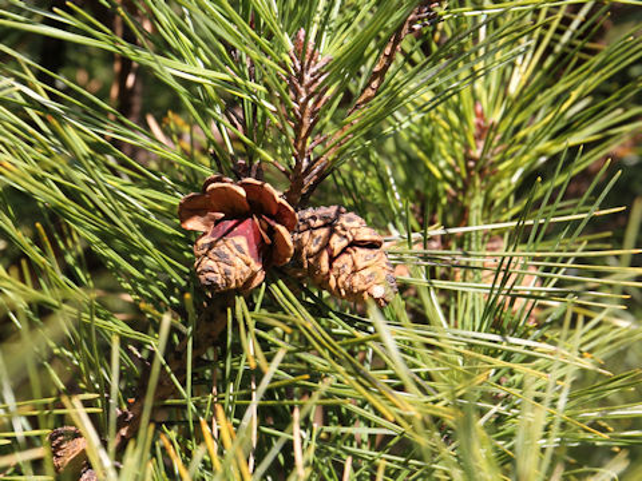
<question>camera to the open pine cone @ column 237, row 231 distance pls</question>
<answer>about 0.419 m</answer>
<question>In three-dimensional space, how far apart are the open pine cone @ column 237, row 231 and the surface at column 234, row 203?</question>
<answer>about 0.013 m</answer>
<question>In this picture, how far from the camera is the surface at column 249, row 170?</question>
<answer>about 0.457 m</answer>
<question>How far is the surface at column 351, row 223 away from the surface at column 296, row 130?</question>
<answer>about 0.047 m</answer>
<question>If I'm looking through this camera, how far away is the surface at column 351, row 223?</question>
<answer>about 0.432 m</answer>
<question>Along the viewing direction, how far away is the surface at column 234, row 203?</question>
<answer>about 0.425 m</answer>
